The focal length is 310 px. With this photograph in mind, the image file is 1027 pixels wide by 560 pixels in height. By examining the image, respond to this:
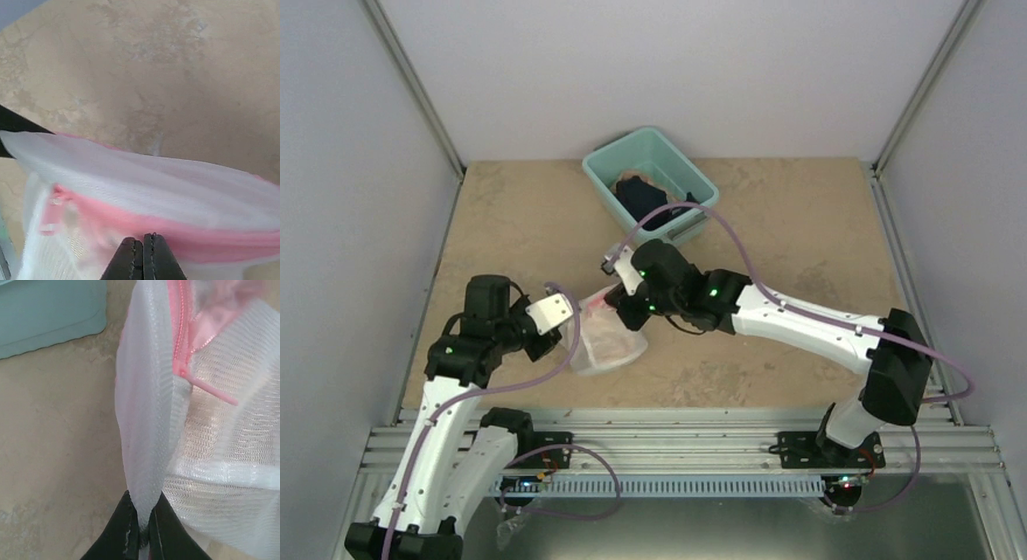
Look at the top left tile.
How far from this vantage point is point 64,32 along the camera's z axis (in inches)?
17.83

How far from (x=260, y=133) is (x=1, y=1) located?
1.450ft

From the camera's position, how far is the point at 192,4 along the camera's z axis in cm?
42.1

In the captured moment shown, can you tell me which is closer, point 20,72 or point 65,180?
point 65,180

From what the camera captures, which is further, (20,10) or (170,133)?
(20,10)

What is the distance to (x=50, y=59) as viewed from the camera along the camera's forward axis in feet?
1.433

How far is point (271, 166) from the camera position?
0.304 meters

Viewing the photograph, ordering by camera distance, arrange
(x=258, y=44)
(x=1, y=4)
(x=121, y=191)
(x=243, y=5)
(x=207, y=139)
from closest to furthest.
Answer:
(x=121, y=191) < (x=207, y=139) < (x=258, y=44) < (x=243, y=5) < (x=1, y=4)

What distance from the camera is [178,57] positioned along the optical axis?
388mm

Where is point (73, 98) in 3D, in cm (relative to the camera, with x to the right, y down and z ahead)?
(-8.4, -5.2, 39.7)

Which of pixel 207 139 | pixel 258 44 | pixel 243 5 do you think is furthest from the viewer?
pixel 243 5

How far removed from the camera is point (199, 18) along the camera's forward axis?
1.337 ft

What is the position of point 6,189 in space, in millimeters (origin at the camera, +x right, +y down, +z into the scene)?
(-155, 58, 361)

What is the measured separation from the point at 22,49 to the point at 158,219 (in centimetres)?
42.6

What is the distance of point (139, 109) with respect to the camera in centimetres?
36.8

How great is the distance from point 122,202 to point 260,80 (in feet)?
0.957

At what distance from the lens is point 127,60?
40.4cm

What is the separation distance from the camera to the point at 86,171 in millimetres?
119

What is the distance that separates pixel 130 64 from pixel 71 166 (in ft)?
0.973

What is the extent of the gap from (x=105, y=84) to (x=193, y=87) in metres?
0.111

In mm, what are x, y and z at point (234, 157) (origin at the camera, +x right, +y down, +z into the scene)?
(96, 18, 317)

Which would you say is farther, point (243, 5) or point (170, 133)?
point (243, 5)

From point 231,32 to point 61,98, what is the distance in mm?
228
